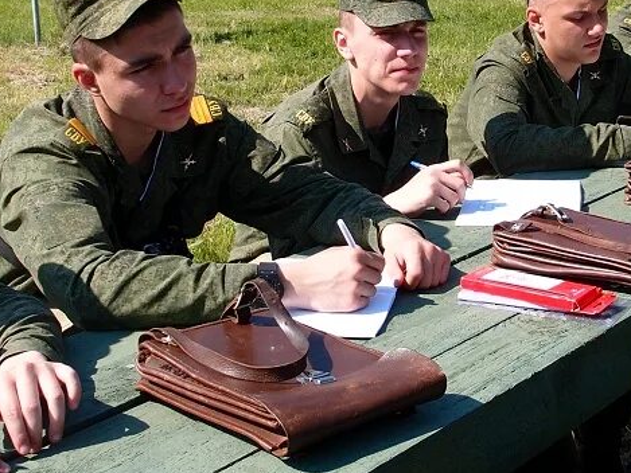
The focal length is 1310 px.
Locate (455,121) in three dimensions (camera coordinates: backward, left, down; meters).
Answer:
(-3.77, -0.41, -0.34)

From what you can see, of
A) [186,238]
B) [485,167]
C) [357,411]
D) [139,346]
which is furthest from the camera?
[485,167]

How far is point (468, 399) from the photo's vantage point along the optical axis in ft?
6.15

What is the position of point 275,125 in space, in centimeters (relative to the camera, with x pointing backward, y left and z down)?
(-346, 11, -30)

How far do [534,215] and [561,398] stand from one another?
1.99 ft

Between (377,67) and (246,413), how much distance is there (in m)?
1.74

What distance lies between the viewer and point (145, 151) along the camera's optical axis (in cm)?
279

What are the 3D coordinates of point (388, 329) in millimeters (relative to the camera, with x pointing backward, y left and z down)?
(-2220, -124, 157)

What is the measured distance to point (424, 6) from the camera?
3.42m

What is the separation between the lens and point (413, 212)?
9.74 ft

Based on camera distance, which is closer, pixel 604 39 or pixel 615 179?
pixel 615 179

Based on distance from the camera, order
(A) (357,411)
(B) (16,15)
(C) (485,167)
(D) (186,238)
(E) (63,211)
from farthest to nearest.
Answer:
1. (B) (16,15)
2. (C) (485,167)
3. (D) (186,238)
4. (E) (63,211)
5. (A) (357,411)

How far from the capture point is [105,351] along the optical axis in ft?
7.16

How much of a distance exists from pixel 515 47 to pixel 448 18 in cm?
959

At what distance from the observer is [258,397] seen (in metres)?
1.73

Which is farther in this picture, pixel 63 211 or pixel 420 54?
pixel 420 54

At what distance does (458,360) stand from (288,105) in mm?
1611

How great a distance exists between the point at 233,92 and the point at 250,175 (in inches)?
242

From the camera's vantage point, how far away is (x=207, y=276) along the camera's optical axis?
226 cm

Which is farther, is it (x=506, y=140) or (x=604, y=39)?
(x=604, y=39)

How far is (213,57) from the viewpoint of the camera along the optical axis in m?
10.5

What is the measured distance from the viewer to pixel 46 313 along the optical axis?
2.16 m

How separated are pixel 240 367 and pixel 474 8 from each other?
12614 mm
